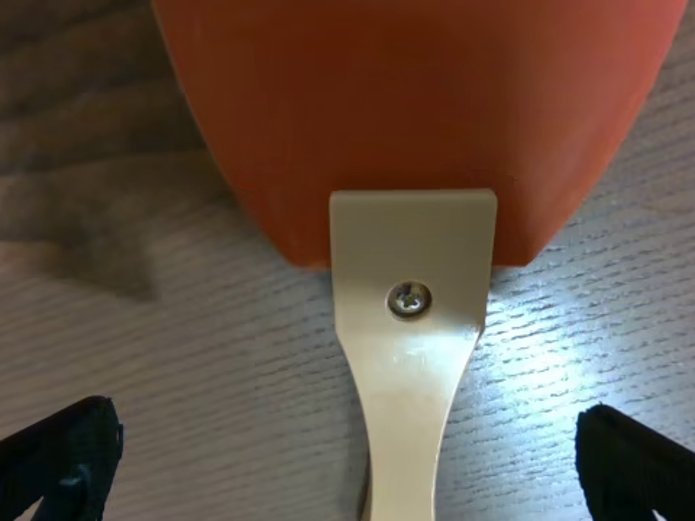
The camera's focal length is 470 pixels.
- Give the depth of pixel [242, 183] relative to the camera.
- 0.093 m
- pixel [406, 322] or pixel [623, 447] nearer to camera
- pixel [623, 447]
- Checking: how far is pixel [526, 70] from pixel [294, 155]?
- 0.045 m
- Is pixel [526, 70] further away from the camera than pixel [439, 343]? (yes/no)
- no
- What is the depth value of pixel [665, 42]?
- 0.086 m
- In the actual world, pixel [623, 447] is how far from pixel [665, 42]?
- 0.074 m
